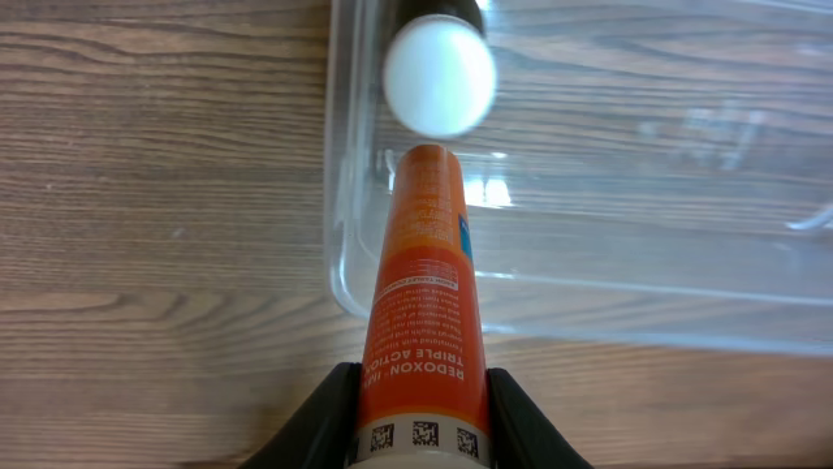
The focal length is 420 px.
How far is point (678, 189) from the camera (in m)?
0.254
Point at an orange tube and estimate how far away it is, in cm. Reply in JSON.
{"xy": [423, 399], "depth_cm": 7.2}
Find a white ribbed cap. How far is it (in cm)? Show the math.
Position in the image: (440, 72)
Edge pixels: (383, 76), (496, 76)
Apparent span = 496 - 383 = 113 px
Actual span ≈ 2.8 cm
Depth = focal length · actual span / apparent span = 420 · 2.8 / 113 = 10.4 cm
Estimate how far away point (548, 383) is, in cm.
33.6
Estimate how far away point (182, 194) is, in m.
0.243
